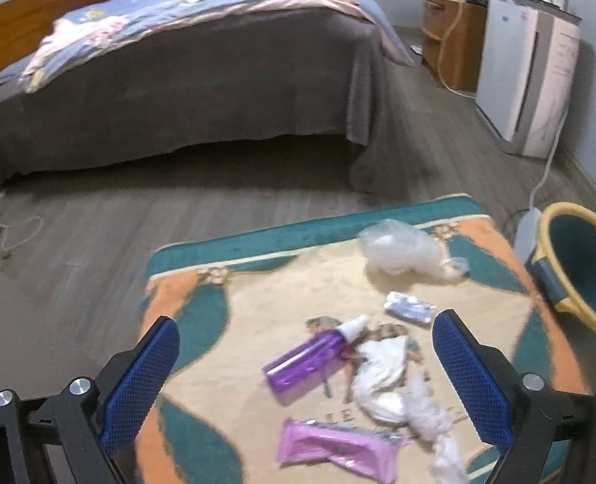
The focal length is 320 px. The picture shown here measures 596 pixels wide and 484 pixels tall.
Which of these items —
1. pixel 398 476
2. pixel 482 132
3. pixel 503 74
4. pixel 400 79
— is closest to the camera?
pixel 398 476

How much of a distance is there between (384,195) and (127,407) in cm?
84.8

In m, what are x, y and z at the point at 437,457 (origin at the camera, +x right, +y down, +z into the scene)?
(0.131, 0.210, 0.235)

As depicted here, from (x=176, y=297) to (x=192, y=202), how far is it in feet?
1.84

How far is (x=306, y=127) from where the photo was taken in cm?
79.4

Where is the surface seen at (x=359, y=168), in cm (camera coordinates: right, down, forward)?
(16.7, -20.0, 84.2)

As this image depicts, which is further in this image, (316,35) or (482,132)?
(482,132)

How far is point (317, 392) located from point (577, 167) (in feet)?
3.89

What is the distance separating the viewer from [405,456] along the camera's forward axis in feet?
0.80

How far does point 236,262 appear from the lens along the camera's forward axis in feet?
1.36

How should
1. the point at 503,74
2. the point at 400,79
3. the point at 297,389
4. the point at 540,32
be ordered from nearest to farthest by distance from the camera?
1. the point at 297,389
2. the point at 540,32
3. the point at 503,74
4. the point at 400,79

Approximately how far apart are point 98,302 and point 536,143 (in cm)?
150.4

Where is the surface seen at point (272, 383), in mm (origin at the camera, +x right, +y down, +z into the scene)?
(-26, 140, 293)

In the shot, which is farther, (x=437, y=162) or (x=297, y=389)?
(x=437, y=162)

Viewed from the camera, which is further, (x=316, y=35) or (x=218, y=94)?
(x=218, y=94)

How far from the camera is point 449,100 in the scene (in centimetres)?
131.2

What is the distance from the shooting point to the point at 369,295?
0.38 meters

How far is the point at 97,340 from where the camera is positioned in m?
0.60

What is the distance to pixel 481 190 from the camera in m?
0.84

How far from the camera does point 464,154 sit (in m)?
0.98

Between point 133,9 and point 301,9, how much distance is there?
1.47 meters

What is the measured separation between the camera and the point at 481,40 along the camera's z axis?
45.80 inches

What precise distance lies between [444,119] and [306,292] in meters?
1.13
